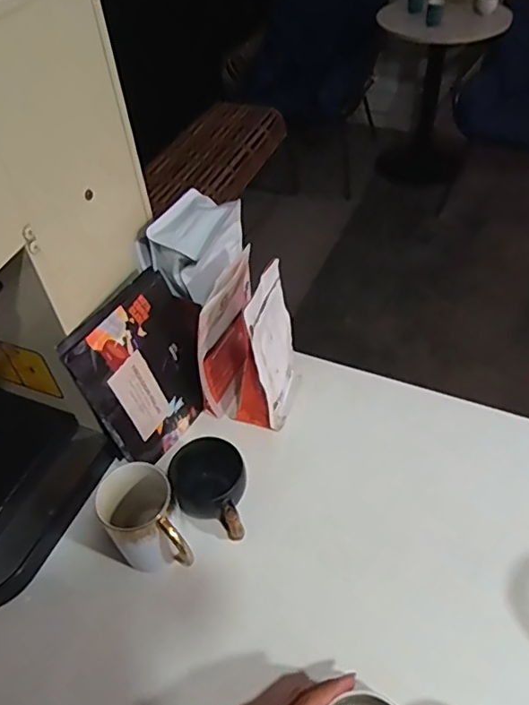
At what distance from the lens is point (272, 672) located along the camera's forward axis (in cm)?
49.0

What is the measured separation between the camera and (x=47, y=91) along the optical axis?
1.380ft

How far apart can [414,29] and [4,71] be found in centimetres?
206.3

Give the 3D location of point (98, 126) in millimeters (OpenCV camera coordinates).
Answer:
(-144, -195, 478)

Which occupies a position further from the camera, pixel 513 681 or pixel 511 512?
pixel 511 512

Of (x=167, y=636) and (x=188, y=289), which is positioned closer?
(x=167, y=636)

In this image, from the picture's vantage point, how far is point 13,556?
55.3 centimetres

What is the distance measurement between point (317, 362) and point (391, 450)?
0.481ft

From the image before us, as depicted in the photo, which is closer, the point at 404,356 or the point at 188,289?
the point at 188,289

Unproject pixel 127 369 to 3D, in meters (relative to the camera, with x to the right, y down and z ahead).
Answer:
(-0.138, 0.017, 0.556)

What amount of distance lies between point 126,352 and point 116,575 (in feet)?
0.742

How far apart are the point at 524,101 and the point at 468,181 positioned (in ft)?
1.055

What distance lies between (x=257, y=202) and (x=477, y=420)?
1619mm

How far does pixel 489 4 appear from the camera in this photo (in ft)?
6.507

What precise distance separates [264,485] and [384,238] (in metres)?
1.682

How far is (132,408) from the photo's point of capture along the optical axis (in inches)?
22.52

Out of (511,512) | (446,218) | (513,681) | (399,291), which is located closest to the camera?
(513,681)

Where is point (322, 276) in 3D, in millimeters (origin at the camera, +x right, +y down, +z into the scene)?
(214, -282, 2050)

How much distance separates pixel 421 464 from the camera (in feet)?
2.303

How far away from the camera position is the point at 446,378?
1728 mm

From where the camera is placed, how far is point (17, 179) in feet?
1.349

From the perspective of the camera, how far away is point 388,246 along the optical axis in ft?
7.130

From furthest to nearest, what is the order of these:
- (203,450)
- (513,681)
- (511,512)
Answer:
(511,512) > (203,450) > (513,681)
